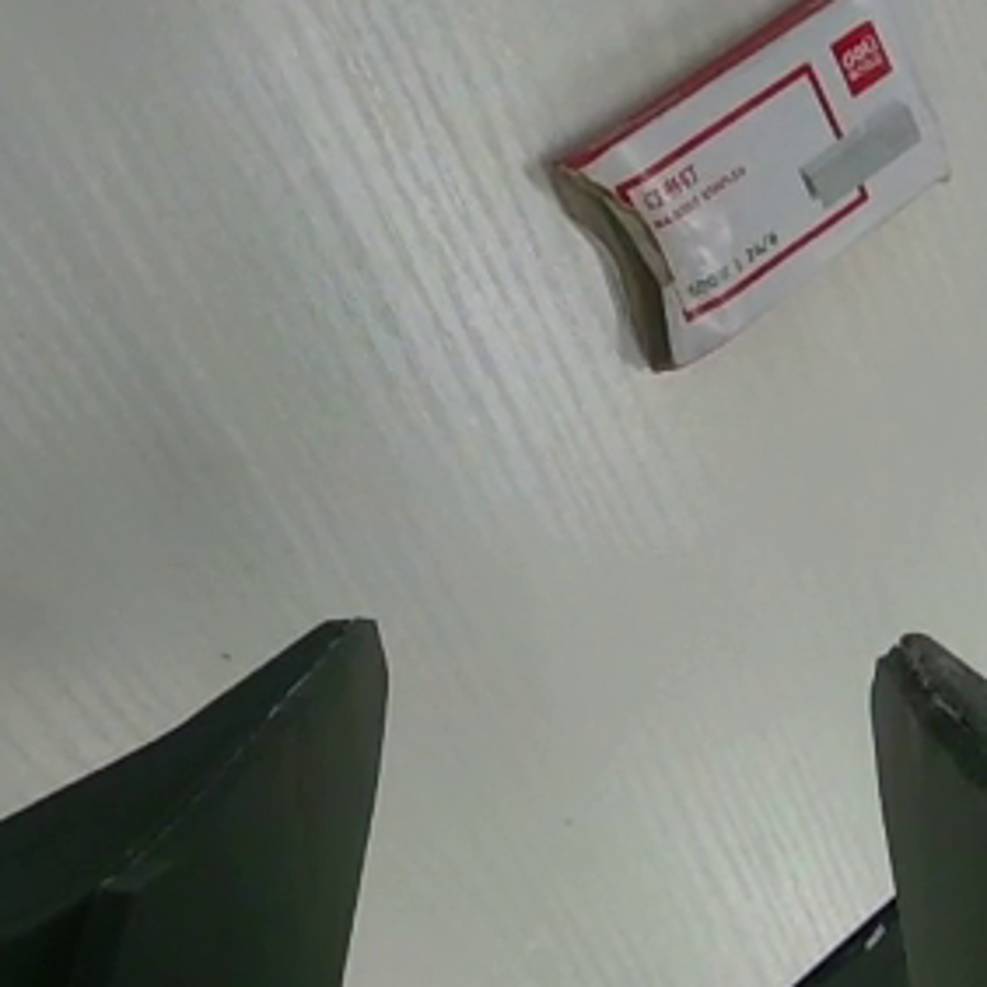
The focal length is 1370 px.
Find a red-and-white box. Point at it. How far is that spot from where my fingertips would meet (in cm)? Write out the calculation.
Where the fingertips would meet: pixel (621, 668), depth ≈ 14.9 cm
Red-and-white box: pixel (799, 138), depth ≈ 23.2 cm
Forward = object depth − fingertip depth = 23.2 − 14.9 = 8.3 cm
Right of the fingertips ≈ 3.1 cm
Down from the fingertips ≈ -7.9 cm
Total distance = √(forward² + right² + down²) = √(8.3² + 3.1² + (-7.9)²) = 11.9 cm
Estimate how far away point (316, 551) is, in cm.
21.5
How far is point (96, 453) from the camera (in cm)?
19.6
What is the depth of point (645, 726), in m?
0.253
